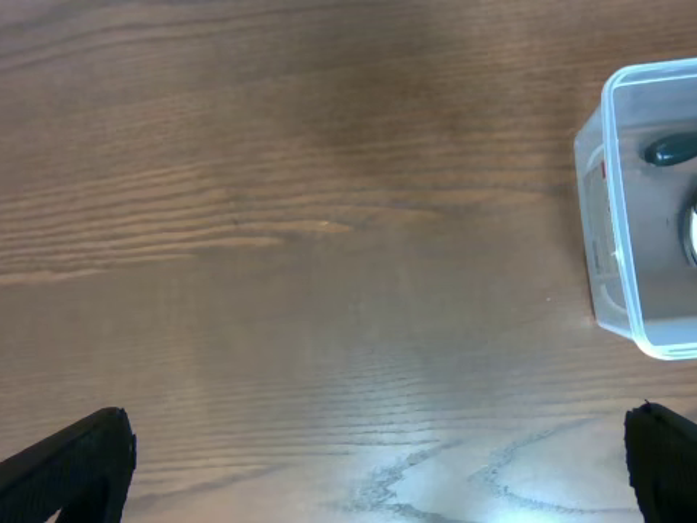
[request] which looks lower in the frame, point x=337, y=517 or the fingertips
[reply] Point x=337, y=517.
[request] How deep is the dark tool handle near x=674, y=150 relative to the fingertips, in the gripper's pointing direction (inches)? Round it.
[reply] 12 inches.
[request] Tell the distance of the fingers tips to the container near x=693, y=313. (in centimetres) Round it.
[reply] 38 centimetres.
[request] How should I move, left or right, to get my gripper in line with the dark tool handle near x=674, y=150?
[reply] Right.
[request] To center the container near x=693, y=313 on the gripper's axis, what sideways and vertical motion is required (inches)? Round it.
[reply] 9 inches right, 5 inches down.
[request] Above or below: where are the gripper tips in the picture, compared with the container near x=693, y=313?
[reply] Below.
